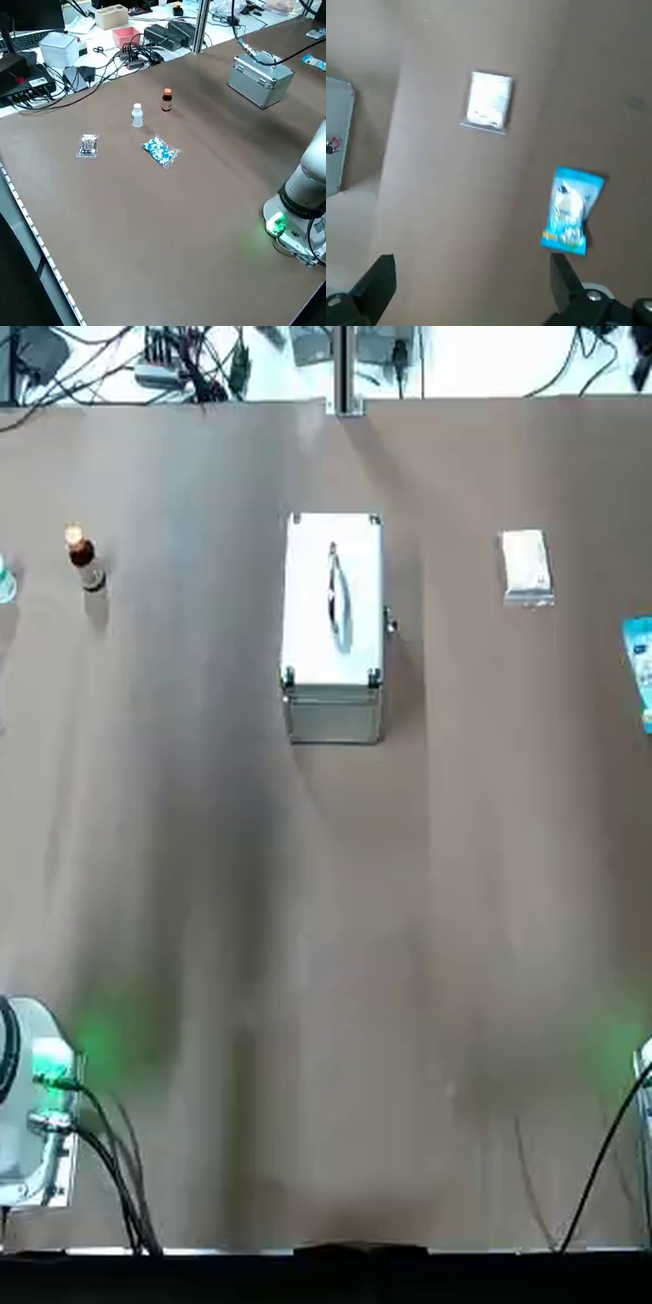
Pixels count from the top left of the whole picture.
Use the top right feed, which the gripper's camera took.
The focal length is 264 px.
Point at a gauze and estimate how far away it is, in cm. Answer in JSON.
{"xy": [489, 101], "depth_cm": 51.7}
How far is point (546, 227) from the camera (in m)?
0.566
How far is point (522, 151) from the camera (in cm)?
54.3
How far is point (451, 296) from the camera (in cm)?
62.4
